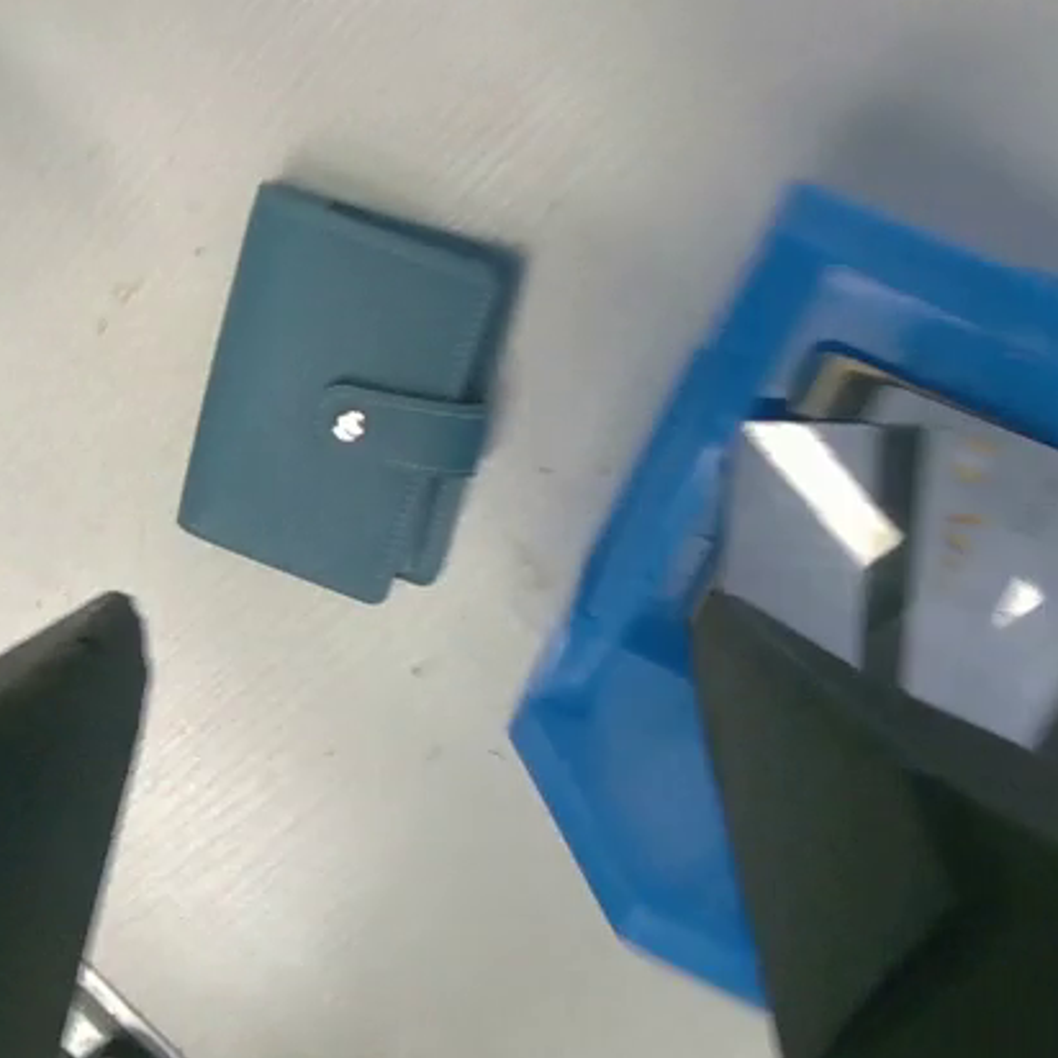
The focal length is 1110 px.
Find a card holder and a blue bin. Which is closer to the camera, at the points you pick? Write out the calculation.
Card holder: pixel (340, 440), depth ≈ 30.9 cm
Blue bin: pixel (1005, 332), depth ≈ 18.7 cm
Depths: 18.7 < 30.9
Closer: blue bin
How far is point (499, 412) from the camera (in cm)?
31.7
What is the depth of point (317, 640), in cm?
35.2
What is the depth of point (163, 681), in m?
0.37
